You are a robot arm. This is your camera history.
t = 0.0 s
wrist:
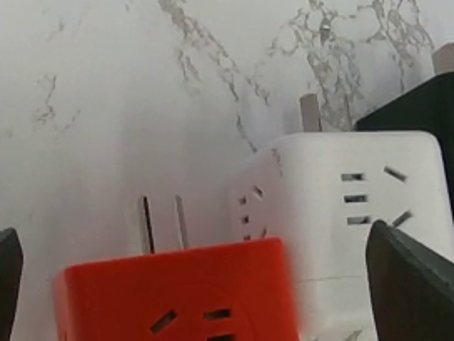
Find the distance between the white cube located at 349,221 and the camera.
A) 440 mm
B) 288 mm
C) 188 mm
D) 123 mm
C) 188 mm

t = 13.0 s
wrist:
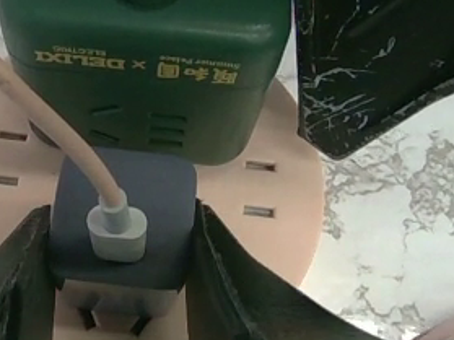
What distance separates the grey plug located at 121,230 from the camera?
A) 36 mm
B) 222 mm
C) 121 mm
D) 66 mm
C) 121 mm

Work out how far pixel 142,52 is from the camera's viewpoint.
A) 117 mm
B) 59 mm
A) 117 mm

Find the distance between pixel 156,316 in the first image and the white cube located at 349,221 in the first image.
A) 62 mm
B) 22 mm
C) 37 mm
A) 62 mm

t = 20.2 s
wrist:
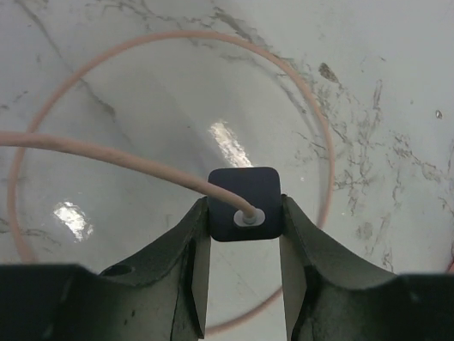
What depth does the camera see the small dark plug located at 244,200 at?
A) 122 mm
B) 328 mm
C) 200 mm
A) 122 mm

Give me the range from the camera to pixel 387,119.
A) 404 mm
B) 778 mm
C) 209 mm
C) 209 mm

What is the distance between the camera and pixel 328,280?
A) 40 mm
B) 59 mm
B) 59 mm

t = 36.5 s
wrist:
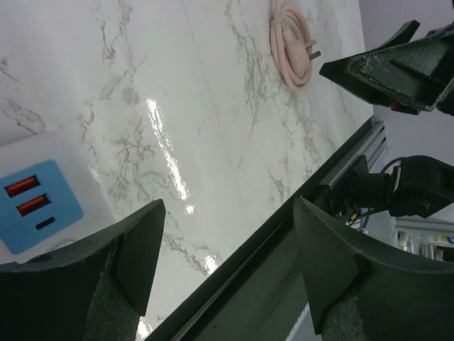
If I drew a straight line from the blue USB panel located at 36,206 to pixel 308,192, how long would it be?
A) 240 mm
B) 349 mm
B) 349 mm

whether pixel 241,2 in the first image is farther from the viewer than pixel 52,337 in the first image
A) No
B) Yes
B) Yes

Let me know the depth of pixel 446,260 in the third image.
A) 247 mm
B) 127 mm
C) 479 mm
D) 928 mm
A) 247 mm

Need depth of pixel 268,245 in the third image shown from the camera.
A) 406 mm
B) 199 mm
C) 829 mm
B) 199 mm

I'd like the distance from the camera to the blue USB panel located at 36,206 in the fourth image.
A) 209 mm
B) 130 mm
B) 130 mm

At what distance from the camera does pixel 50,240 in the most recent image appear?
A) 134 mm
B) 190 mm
A) 134 mm

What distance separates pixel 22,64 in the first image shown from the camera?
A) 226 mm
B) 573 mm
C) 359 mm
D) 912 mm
A) 226 mm

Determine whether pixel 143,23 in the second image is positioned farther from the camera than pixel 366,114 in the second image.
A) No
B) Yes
A) No

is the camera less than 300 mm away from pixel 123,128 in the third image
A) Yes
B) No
A) Yes

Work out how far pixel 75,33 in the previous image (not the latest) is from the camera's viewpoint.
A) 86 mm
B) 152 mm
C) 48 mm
B) 152 mm

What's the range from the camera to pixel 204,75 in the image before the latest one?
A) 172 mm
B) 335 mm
A) 172 mm

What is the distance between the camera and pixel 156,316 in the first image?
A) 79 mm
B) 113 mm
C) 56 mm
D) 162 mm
D) 162 mm

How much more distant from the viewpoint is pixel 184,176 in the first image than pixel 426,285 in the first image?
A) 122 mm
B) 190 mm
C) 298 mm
A) 122 mm

